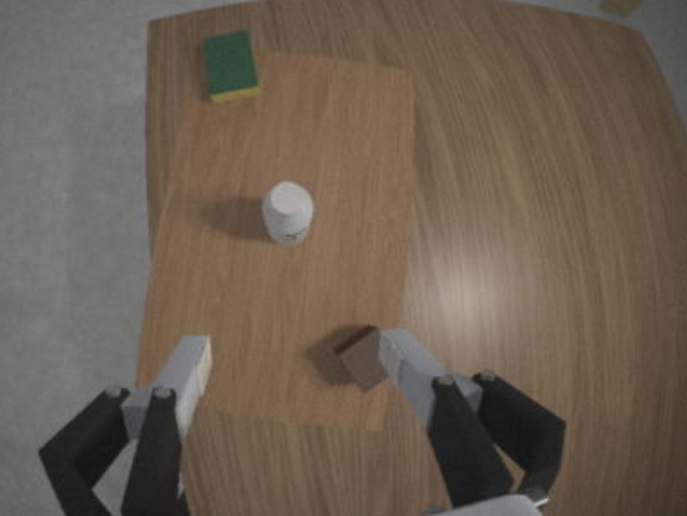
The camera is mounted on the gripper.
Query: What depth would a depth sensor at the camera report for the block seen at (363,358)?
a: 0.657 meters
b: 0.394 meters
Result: b
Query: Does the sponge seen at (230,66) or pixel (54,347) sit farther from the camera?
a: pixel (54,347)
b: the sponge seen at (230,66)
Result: a
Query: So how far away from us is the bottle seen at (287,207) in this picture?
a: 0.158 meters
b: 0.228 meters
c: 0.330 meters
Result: c
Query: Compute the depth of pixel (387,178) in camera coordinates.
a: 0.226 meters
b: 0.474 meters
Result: b
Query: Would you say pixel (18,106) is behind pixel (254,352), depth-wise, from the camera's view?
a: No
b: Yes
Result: b
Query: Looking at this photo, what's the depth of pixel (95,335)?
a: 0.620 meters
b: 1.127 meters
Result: b
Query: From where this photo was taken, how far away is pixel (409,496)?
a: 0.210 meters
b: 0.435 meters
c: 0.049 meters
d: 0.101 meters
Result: b
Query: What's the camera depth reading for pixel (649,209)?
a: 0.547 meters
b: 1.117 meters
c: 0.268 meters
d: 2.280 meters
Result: a
